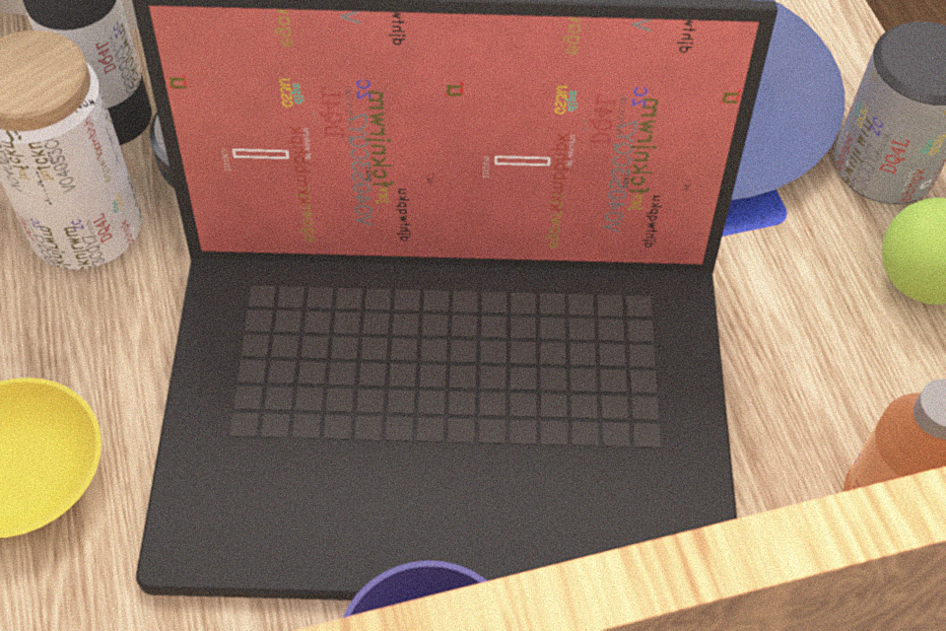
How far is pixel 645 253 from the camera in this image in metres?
0.834

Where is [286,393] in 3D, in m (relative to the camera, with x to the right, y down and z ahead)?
(-0.116, 0.049, 0.790)

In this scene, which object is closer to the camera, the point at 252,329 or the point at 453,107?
the point at 453,107

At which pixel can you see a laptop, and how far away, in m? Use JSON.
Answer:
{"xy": [442, 283], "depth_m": 0.839}

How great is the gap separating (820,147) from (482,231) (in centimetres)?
26.2

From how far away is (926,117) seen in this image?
0.817m

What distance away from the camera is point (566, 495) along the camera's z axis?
757mm

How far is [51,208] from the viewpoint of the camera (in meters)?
0.792

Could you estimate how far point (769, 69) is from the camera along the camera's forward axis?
3.144ft

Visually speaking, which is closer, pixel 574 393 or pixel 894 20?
pixel 574 393

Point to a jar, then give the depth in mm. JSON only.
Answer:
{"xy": [62, 154], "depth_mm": 757}

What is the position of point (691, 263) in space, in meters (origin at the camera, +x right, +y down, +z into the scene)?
(0.145, -0.034, 0.841)

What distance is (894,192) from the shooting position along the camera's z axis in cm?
88.1

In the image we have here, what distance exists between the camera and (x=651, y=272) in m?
0.847

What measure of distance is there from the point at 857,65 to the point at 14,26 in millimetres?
649

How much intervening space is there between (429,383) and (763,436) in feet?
0.695

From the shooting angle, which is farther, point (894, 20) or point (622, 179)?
point (894, 20)

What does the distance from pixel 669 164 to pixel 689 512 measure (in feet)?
0.688

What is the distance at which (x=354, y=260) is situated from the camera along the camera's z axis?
2.774 ft
